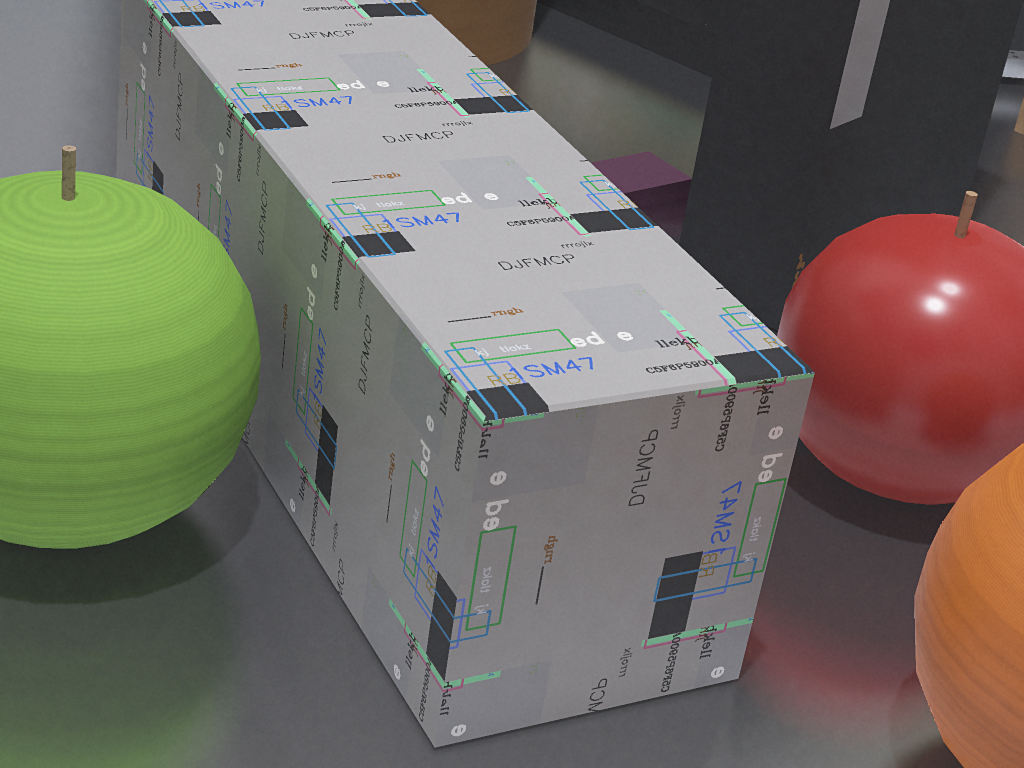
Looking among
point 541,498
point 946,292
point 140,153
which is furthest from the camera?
point 140,153

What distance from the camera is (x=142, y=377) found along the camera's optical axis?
352mm

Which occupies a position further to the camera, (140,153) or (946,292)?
(140,153)

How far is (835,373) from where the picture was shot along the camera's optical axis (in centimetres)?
41.6

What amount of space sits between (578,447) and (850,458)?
0.371ft

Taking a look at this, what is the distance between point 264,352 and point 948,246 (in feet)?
0.484

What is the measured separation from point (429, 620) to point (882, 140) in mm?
215

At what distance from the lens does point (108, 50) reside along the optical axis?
0.603m

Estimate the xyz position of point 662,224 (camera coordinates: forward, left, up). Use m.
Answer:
(0.540, -0.042, 0.044)

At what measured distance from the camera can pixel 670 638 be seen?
36.5cm

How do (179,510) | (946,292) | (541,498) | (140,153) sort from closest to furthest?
(541,498) → (179,510) → (946,292) → (140,153)

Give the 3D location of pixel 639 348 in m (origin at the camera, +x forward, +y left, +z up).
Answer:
(0.342, -0.022, 0.006)

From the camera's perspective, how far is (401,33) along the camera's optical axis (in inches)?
17.85

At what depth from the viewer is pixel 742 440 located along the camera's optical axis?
1.133 ft

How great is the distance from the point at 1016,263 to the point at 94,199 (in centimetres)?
19.4

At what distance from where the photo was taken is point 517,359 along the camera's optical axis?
1.092 feet

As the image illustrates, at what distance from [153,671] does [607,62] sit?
1.133 feet

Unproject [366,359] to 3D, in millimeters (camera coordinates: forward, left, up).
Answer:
(358, 27, 4)

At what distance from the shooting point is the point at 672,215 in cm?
54.1

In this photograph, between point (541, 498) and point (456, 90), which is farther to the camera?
point (456, 90)

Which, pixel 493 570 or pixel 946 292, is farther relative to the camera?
pixel 946 292

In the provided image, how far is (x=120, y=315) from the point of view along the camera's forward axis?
0.351 meters

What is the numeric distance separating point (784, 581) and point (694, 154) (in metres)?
0.215
